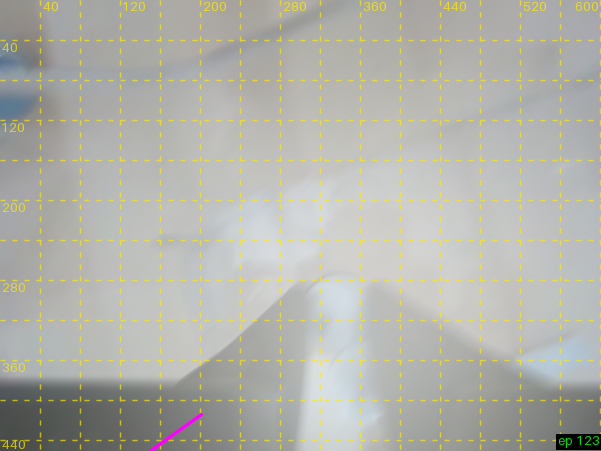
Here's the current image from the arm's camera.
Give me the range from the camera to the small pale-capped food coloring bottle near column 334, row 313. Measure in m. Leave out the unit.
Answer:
0.101
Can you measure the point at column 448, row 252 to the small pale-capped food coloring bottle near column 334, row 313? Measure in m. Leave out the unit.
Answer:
0.085
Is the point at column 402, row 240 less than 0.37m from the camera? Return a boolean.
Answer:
True
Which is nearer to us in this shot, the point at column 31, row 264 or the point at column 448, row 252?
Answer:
point at column 448, row 252
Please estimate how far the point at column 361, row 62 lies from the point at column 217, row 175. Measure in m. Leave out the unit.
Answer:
0.082
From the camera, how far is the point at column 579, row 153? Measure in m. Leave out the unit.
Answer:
0.163
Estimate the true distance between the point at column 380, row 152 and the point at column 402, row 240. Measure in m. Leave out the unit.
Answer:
0.039
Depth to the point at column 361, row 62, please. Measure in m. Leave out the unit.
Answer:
0.181
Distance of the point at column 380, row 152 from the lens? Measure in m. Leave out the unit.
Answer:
0.175
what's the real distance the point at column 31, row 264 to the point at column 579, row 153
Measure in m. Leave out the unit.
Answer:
0.250
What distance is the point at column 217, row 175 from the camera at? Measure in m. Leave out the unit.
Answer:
0.185
